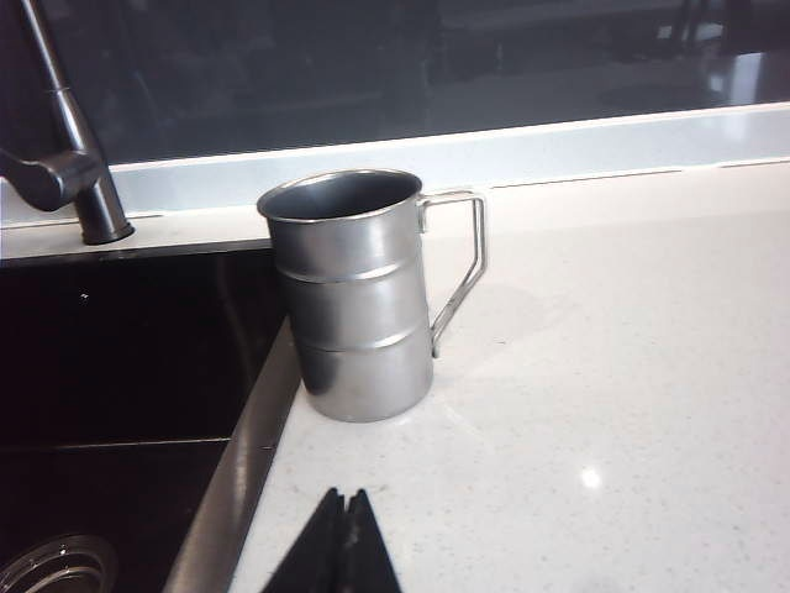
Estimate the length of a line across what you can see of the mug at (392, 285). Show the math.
Physical size ≈ 11.9 cm
Edges: (361, 169), (422, 397)
Size in the image = sqrt((422 - 361)^2 + (397 - 169)^2) = 236 px
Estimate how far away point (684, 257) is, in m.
0.399
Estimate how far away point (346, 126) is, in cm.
58.3
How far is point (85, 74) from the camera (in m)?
0.565
